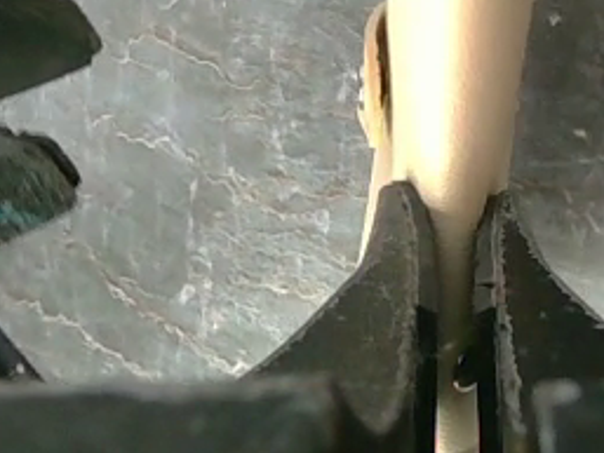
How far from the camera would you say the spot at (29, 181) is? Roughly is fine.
Roughly 14 cm.
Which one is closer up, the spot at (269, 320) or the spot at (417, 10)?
The spot at (417, 10).
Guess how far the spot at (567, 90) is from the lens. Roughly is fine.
Roughly 19 cm.
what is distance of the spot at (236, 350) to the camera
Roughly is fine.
Roughly 30 cm.
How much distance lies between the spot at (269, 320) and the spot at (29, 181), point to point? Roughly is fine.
Roughly 15 cm.
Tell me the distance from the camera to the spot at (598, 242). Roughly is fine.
Roughly 20 cm.
